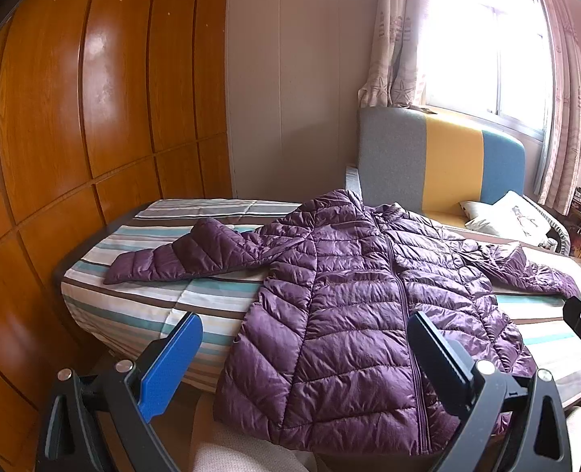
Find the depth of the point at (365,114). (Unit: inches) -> 46.2
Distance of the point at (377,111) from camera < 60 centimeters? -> No.
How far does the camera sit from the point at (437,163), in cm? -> 109.2
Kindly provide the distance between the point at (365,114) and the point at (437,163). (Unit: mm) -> 461
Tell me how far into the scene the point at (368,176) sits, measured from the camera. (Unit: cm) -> 122.6
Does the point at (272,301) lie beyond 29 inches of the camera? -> No.
